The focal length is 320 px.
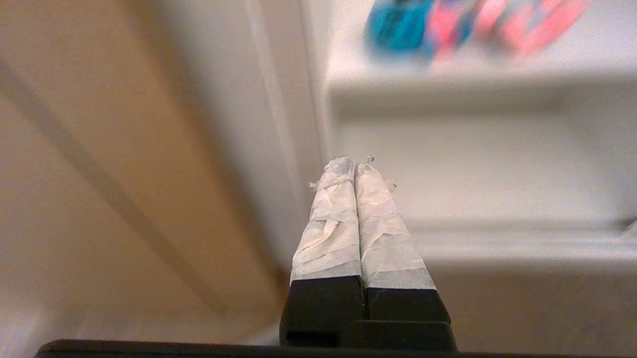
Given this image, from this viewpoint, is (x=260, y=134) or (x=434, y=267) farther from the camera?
(x=434, y=267)

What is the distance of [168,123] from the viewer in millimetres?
373

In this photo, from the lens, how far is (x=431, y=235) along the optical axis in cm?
85.6

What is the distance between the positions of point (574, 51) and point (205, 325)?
0.975 metres

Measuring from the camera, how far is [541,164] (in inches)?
37.62

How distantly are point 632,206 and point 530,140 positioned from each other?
306 mm

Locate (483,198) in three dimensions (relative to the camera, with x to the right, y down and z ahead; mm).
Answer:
(466, 42, 903)

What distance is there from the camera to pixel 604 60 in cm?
49.3

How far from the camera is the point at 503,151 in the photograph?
1006 millimetres

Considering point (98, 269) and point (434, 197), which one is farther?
point (434, 197)

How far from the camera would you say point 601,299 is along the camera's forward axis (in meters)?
0.775

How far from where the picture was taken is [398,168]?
1.006 meters

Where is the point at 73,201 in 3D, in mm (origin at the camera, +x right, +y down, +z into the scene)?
(-379, 29, 497)

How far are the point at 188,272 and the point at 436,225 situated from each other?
62.5cm

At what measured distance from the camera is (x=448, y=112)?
45.27 inches

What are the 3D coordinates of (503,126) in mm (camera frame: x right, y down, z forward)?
(625, -193, 1077)

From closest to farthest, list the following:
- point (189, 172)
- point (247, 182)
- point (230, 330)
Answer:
point (189, 172) → point (247, 182) → point (230, 330)

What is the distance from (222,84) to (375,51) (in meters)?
0.301

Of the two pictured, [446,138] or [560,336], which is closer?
[560,336]

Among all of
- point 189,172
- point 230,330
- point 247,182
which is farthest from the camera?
point 230,330

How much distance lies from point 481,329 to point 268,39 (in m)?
0.782

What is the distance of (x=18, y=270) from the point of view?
2.288 feet

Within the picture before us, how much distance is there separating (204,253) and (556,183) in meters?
0.948
